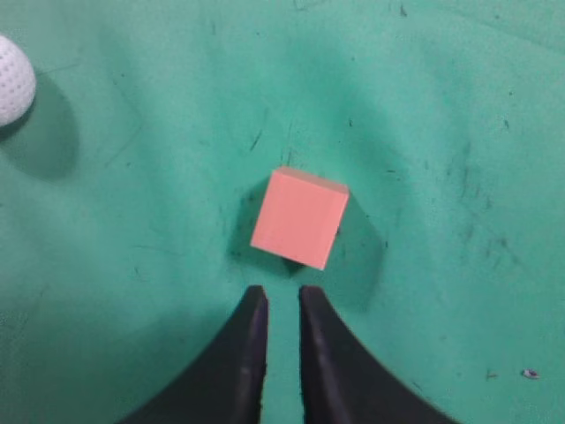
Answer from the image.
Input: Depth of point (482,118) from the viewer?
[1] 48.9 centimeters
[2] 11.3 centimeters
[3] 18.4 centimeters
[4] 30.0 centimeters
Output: 3
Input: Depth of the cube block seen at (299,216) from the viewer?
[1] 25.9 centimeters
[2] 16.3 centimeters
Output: 2
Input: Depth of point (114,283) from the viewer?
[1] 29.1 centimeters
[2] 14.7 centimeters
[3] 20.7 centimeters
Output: 3
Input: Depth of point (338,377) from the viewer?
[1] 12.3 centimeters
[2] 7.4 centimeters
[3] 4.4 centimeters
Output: 2
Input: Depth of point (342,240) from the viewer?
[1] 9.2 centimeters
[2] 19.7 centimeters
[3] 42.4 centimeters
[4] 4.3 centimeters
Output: 2
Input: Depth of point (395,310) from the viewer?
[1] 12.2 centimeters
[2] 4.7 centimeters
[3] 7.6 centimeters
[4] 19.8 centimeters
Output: 4
